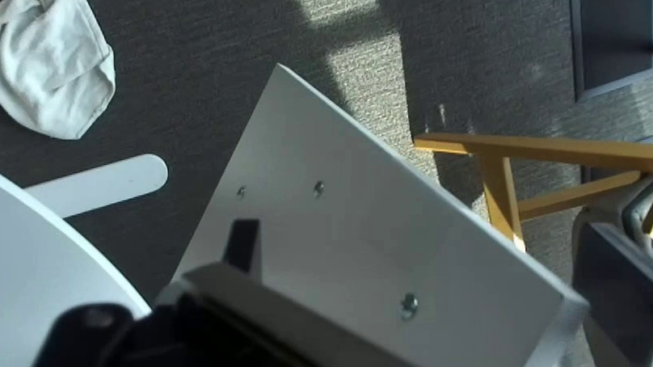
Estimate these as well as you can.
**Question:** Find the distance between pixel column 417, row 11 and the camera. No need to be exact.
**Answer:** 56 in

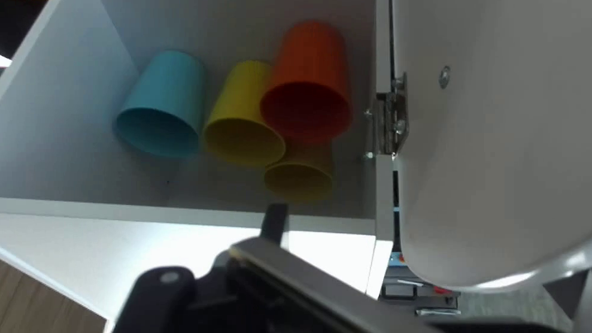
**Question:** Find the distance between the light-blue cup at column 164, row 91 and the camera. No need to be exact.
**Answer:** 16 in

